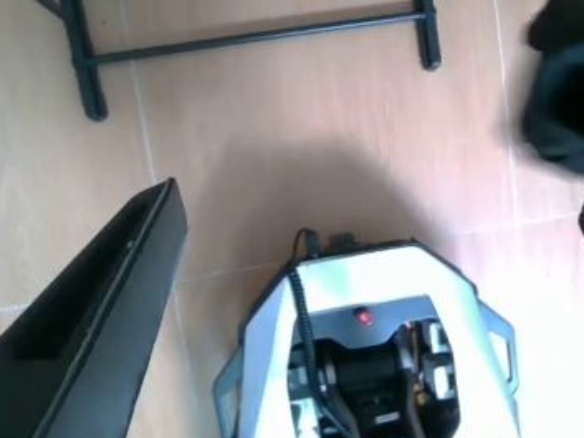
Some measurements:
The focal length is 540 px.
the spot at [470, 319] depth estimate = 102.0 cm
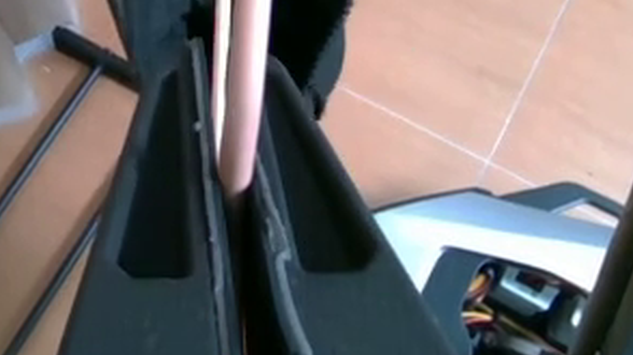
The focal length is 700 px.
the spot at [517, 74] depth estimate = 136.3 cm
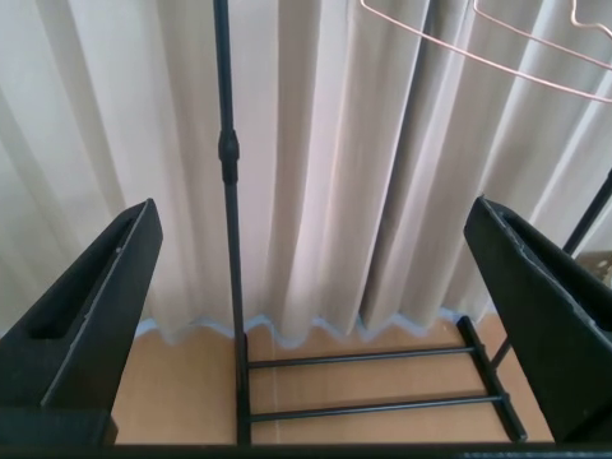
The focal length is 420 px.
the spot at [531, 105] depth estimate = 96.9 cm
